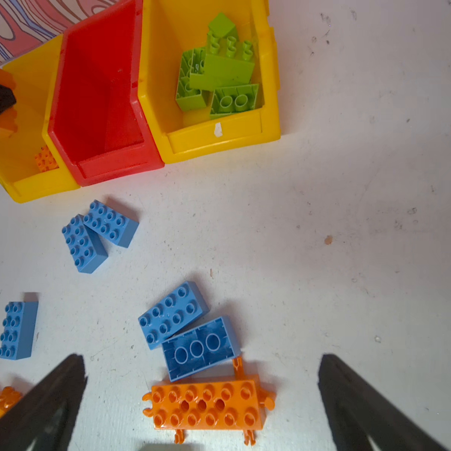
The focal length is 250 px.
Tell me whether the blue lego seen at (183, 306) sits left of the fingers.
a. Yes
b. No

a

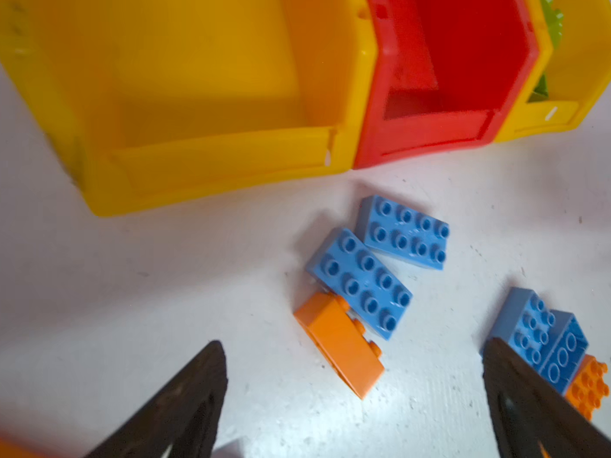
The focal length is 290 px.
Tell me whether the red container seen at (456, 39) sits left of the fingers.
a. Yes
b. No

b

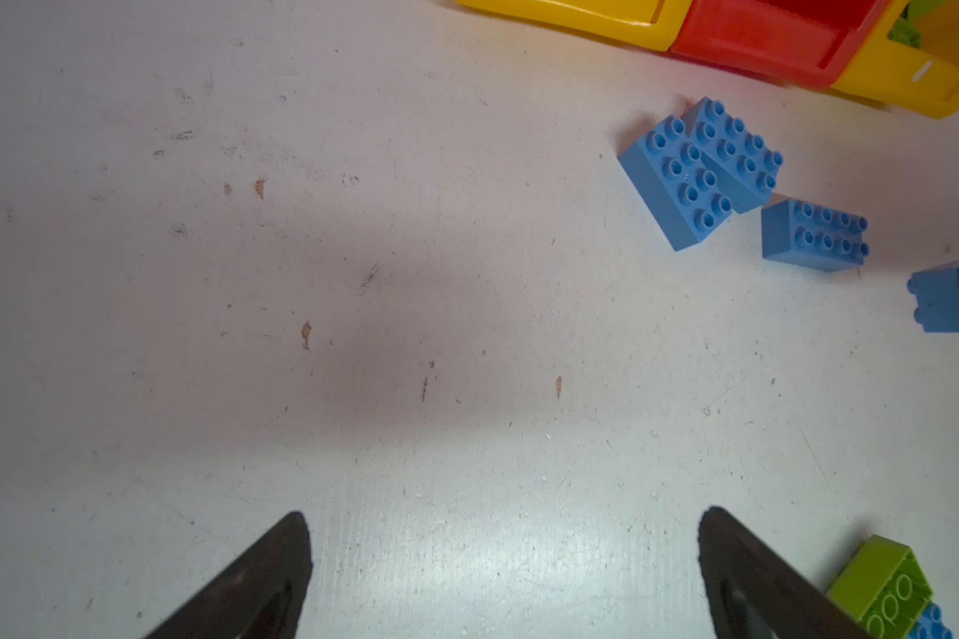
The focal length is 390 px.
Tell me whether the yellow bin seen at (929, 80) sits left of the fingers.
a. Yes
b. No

b

